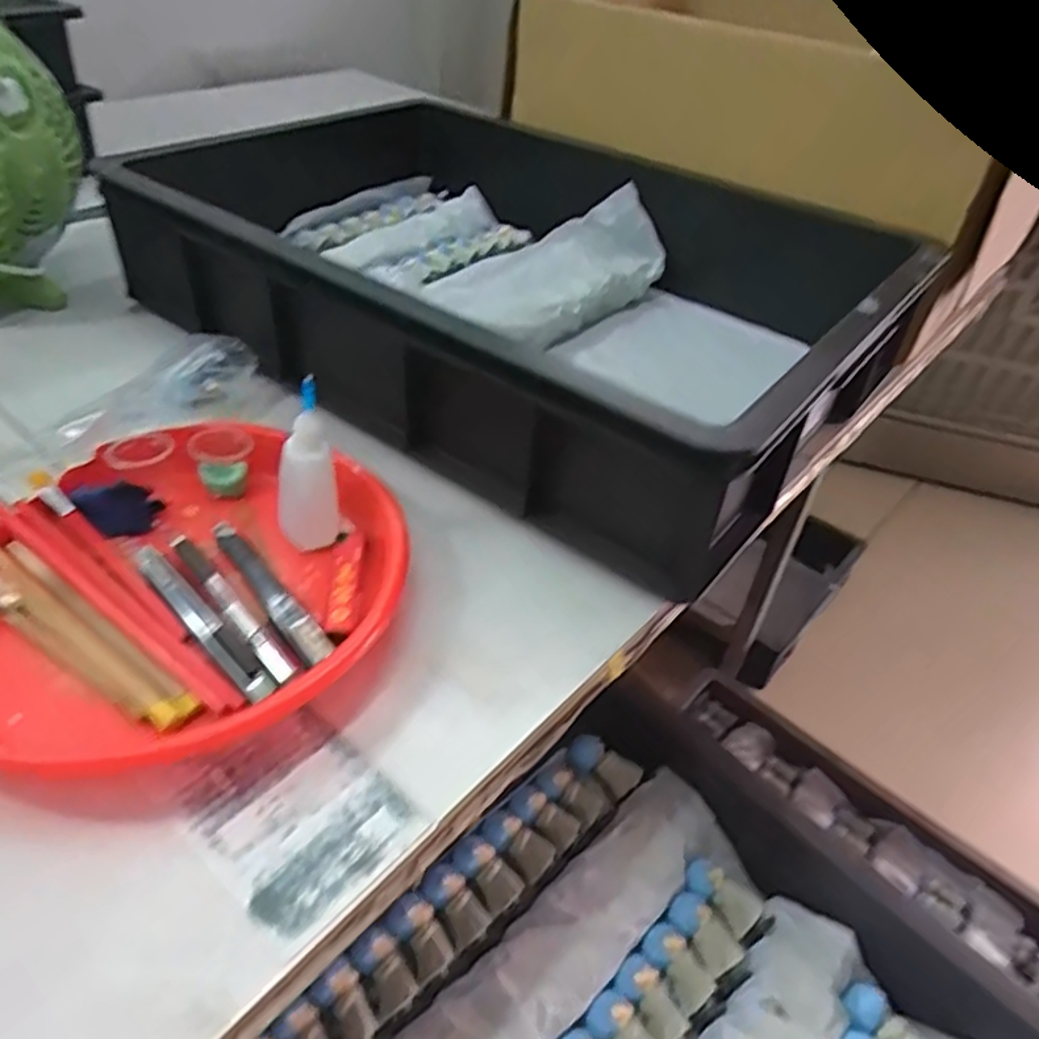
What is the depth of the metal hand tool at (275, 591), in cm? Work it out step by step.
Edges: (214, 527), (324, 659)
Physical span parallel to the image plane ~ 9.7 cm
Span in the image = sqrt((324 - 214)**2 + (659 - 527)**2) = 172 px
Focal length ~ 750 px
Distance from the camera = focal length * physical span / span in the image = 750 * 9.7 / 172 = 42.3 cm
